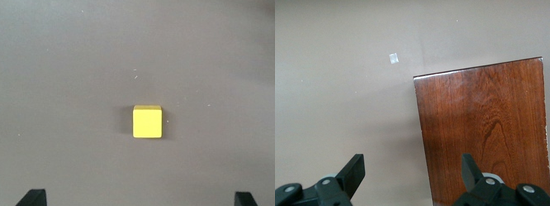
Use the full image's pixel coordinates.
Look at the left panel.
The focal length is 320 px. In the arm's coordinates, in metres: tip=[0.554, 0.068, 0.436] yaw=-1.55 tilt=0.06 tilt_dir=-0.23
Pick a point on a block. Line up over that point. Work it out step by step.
Block: pixel (148, 121)
Spot straight below the gripper: (153, 101)
Error right in the image ≈ -0.009 m
Error up in the image ≈ -0.030 m
Image right, in the arm's axes = (cos(yaw), sin(yaw)) = (cos(-1.55), sin(-1.55)) = (0.021, -1.000)
Image up, in the arm's axes = (-sin(yaw), cos(yaw)) = (1.000, 0.021)
Move = error right · image right + error up · image up = -0.009 · (0.021, -1.000) + (-0.030) · (1.000, 0.021) = (-0.030, 0.008) m
Target = tip + move = (0.554, 0.068) + (-0.030, 0.008) = (0.524, 0.076) m
Distance to move = √((-0.030)² + 0.008²) = 0.031 m
Lined up before the move (within 0.02 m)? 0.031 ≥ 0.02, so no
